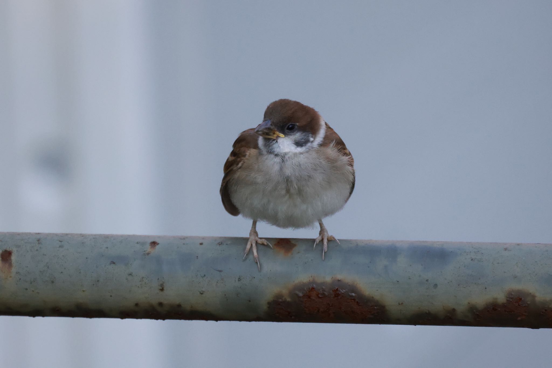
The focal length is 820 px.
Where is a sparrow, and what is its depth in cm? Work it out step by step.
Location: (288, 173)
Edges: (243, 257), (319, 115)
Span in the image = √((319 − 243)² + (257 − 115)²) = 161 px
True span ≈ 8.4 cm
Depth = focal length × true span / span in the image = 820 × 8.4 / 161 = 42.8 cm
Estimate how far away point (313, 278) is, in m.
0.307
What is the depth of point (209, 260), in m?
0.307
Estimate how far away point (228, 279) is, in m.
0.307
